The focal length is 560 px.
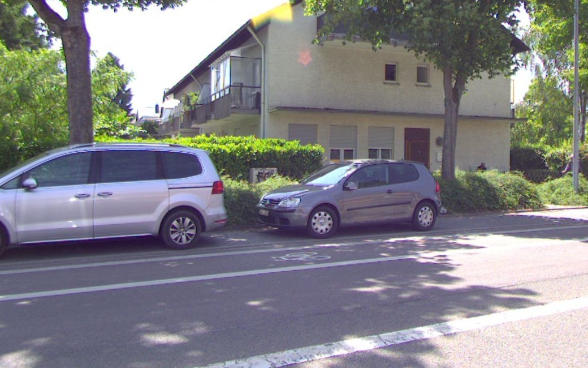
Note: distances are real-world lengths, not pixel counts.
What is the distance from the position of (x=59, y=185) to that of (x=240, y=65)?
18.1 m

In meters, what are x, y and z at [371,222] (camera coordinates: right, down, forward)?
(1.76, 0.83, 12.60)

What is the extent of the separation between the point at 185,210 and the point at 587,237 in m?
7.27

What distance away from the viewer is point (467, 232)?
1116 centimetres

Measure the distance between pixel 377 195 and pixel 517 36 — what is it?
2359 cm

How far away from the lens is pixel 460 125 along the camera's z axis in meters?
25.3

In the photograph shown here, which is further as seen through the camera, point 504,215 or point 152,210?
point 504,215

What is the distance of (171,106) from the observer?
141ft

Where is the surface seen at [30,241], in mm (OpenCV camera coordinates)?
(-4143, 858, 9038)

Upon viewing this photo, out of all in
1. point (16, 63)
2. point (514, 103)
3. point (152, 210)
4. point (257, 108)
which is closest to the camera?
point (152, 210)

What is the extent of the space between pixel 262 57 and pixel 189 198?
1395cm

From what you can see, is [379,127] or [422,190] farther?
[379,127]

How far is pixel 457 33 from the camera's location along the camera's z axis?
48.7 feet

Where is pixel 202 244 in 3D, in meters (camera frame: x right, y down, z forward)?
(-1.55, 0.98, 9.70)

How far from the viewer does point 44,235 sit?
855 cm

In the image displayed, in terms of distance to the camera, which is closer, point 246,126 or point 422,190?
point 422,190

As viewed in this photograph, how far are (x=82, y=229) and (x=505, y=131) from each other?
2794 centimetres

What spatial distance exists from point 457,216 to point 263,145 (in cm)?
638

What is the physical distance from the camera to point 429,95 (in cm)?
2466

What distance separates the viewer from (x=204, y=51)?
97.4 feet

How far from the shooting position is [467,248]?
8.91 m

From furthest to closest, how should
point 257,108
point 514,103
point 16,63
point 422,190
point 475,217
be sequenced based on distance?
point 514,103 → point 257,108 → point 16,63 → point 475,217 → point 422,190

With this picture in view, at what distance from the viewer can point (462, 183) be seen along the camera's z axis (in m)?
15.9
